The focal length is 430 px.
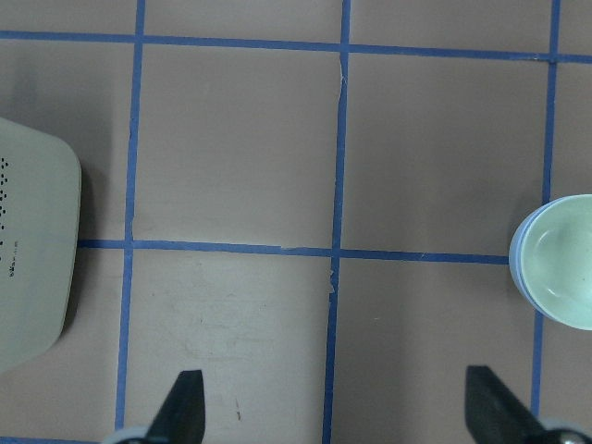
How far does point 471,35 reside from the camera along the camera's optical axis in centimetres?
49.8

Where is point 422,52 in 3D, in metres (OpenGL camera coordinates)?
(0.144, 0.199, -0.498)

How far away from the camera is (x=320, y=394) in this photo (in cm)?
49.7

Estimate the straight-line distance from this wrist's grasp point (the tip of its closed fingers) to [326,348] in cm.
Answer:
34.8

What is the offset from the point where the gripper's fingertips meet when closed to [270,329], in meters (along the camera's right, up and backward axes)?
(-0.045, -0.065, -0.337)

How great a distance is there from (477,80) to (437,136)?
8.0 cm

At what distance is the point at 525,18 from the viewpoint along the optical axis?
0.498 metres

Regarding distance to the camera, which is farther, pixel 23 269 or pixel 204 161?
pixel 204 161

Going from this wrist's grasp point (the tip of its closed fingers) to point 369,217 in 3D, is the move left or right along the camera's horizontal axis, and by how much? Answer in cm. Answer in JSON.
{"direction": "right", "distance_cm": 7.0}

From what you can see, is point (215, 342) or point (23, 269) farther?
point (215, 342)

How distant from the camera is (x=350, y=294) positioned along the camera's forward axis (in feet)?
1.631

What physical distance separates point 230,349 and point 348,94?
0.325 m

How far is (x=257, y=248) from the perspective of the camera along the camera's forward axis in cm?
49.8

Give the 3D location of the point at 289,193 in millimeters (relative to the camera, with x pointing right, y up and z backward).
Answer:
(-10, 35, -498)

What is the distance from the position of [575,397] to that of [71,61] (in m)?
0.706

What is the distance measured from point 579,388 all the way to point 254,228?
0.422 meters

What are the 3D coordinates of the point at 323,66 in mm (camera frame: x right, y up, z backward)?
(29, 183, -498)

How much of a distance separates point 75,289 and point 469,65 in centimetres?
52.5

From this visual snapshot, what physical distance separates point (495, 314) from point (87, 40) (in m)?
0.572

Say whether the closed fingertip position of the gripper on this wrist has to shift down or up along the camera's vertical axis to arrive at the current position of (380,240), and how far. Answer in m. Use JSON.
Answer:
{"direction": "up", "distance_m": 0.039}

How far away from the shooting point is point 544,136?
498 millimetres

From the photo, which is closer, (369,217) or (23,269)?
(23,269)

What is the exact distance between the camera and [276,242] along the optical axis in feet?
1.633

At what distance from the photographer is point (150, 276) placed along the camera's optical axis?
0.497 m

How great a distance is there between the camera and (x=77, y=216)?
0.476 m
